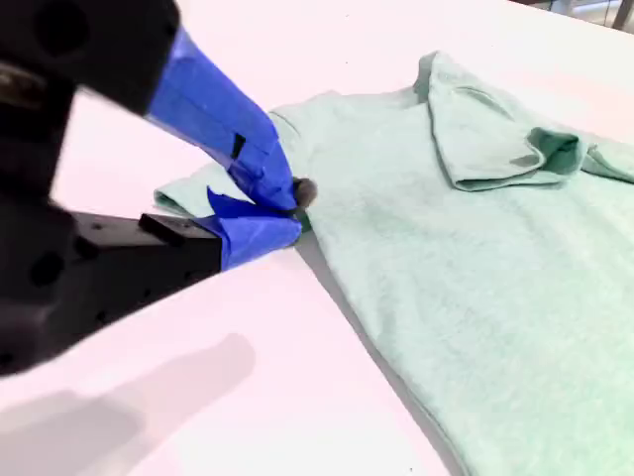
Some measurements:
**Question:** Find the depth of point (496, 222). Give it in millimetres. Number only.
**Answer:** 186

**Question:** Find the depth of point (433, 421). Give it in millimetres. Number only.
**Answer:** 117

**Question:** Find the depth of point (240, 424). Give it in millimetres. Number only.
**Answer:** 117

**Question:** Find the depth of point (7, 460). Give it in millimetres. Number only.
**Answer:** 109

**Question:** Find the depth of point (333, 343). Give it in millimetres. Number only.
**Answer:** 137

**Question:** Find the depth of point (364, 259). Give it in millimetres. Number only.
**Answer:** 165

